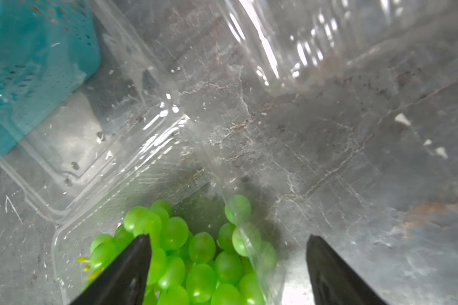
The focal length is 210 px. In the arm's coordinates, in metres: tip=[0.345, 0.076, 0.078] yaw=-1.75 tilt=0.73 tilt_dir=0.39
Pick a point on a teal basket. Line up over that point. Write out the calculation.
Teal basket: at (19, 65)
Where the gripper would land: (274, 209)
Offset right in the image ≈ -0.199 m
Offset up in the image ≈ 0.108 m
Image right, in the arm's axes = (cos(yaw), sin(yaw)) = (cos(-1.75), sin(-1.75)) = (-0.178, -0.984)
Image up, in the arm's axes = (-sin(yaw), cos(yaw)) = (0.984, -0.178)
Move = offset right × image right + offset up × image up = -0.199 × (-0.178, -0.984) + 0.108 × (0.984, -0.178) = (0.142, 0.177) m
Target = tip + move = (0.345, 0.076) + (0.142, 0.177) = (0.487, 0.253) m
Distance to move = √(0.142² + 0.177²) = 0.227 m
Already lined up (within 0.02 m)? 0.227 ≥ 0.02, so no
